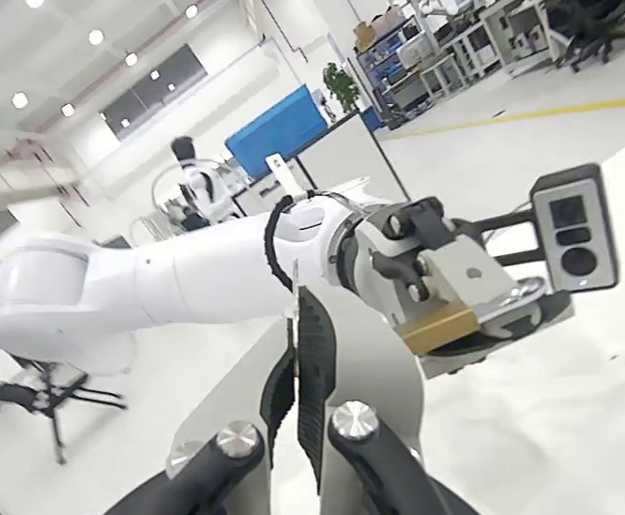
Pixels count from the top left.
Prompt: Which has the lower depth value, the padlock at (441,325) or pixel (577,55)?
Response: The padlock at (441,325).

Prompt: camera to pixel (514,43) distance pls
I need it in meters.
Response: Approximately 5.49 m.

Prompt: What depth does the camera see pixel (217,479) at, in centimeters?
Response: Approximately 8 cm.

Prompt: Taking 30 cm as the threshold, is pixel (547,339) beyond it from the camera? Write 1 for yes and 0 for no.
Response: 1

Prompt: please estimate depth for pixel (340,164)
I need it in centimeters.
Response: Approximately 231 cm.

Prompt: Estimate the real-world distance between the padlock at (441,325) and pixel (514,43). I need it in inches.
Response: Approximately 248 in.

